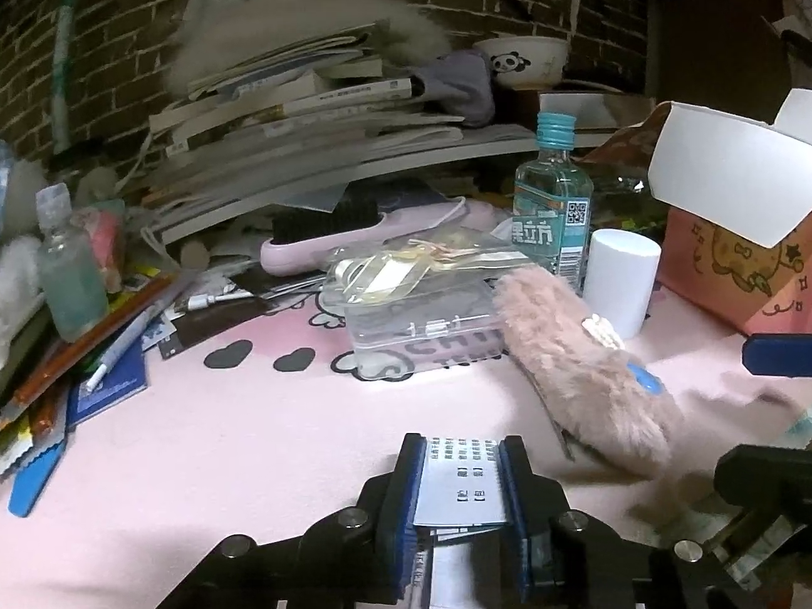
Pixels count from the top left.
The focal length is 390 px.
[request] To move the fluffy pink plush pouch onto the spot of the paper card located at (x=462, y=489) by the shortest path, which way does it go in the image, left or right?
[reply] left
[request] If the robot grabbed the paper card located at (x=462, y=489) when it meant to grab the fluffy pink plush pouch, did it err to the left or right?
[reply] left
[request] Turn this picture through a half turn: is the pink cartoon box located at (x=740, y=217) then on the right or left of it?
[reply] left
